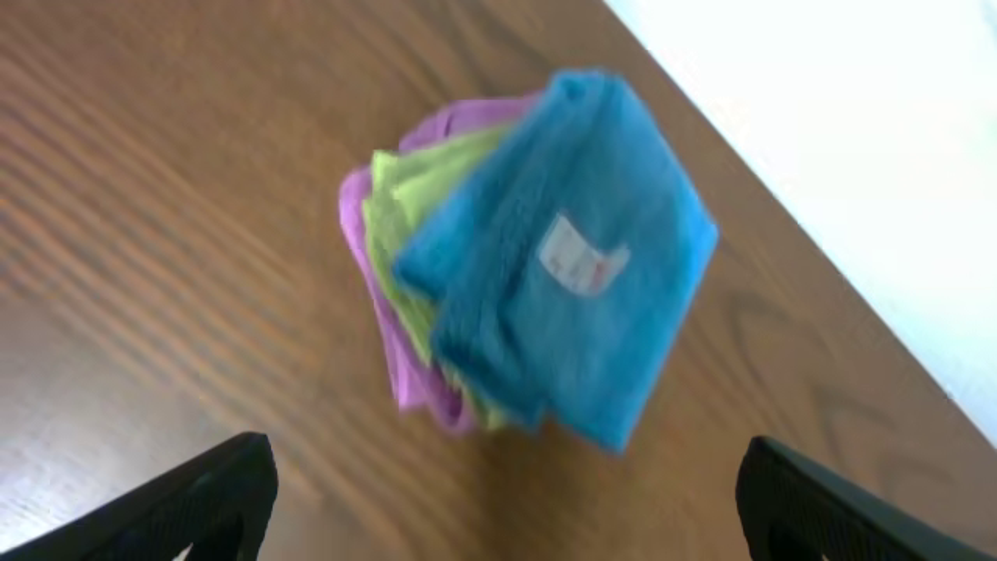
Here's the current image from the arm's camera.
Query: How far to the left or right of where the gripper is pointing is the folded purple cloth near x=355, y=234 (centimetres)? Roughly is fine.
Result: left: 7
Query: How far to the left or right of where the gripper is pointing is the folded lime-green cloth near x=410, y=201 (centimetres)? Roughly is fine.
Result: left: 4
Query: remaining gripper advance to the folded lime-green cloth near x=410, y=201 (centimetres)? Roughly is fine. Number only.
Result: 14
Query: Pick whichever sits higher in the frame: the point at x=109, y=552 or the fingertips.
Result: the fingertips
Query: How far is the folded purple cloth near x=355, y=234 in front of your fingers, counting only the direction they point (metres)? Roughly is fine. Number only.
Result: 0.16
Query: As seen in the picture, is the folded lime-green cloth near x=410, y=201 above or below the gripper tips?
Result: above
